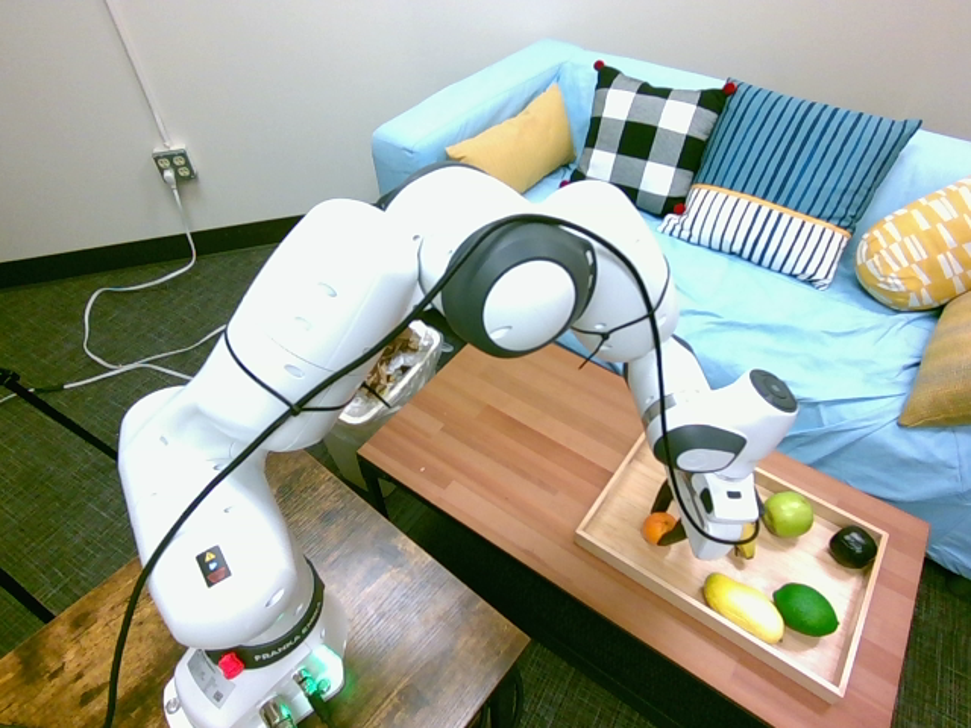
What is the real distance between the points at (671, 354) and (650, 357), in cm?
2.4
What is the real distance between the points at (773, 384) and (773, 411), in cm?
3.8
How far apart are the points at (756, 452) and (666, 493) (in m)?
0.223
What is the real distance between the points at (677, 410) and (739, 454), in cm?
9.1
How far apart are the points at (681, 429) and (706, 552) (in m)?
0.222
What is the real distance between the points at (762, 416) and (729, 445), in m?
0.053
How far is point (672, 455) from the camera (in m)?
0.734
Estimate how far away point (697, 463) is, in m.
0.737
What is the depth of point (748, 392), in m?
0.730
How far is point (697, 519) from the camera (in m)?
0.860
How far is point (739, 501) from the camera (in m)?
0.800
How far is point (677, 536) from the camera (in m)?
0.937
